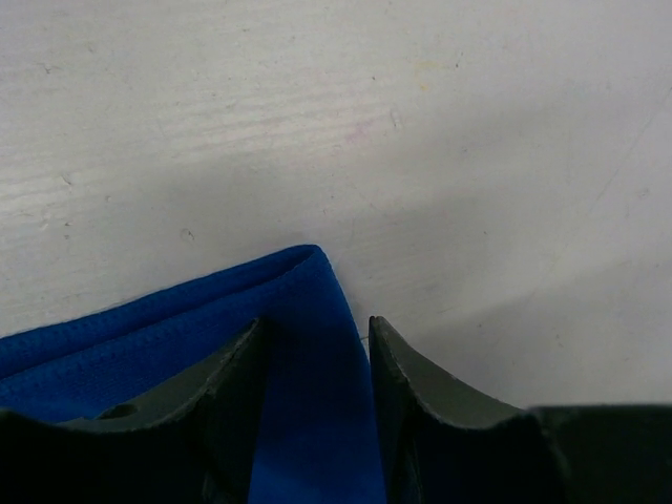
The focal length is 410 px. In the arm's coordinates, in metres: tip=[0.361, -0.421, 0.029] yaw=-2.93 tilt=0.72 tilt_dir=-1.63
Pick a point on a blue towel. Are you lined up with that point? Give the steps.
Blue towel: pixel (64, 372)
Where the gripper would land if it went straight down: (315, 315)
Error right in the image ≈ -0.087 m
Error up in the image ≈ -0.013 m
Image right, in the arm's axes = (cos(yaw), sin(yaw)) = (cos(-2.93), sin(-2.93)) = (-0.978, -0.210)
Image up, in the arm's axes = (-sin(yaw), cos(yaw)) = (0.210, -0.978)
Move = error right * image right + error up * image up = -0.087 * (-0.978, -0.210) + (-0.013) * (0.210, -0.978) = (0.082, 0.031) m
New position = tip + move = (0.361, -0.421) + (0.082, 0.031) = (0.443, -0.390) m
Length of the move = sqrt(0.082^2 + 0.031^2) = 0.088 m
Lined up (within 0.02 m)? 0.088 >= 0.02, so no
